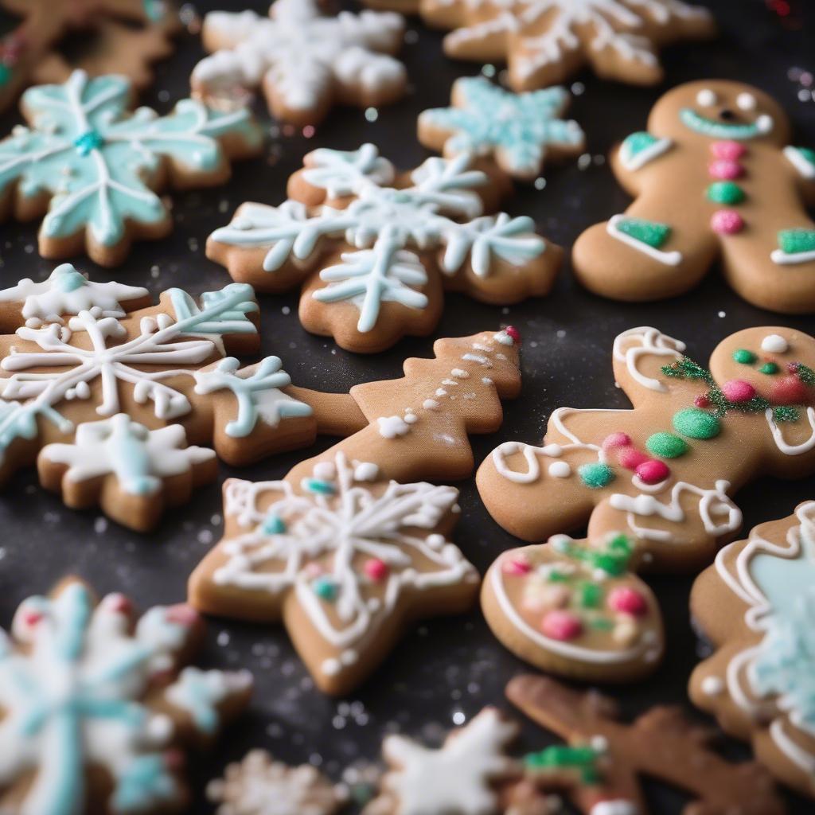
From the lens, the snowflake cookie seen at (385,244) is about 408 millimeters away.
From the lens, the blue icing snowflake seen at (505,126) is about 446 millimeters away.
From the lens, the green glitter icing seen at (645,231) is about 416 millimeters away.
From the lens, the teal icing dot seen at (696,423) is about 377 millimeters away.
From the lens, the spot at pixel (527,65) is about 464 millimeters away.
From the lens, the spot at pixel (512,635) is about 346 millimeters away.
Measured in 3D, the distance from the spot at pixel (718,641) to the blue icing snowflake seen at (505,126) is 163 millimeters.
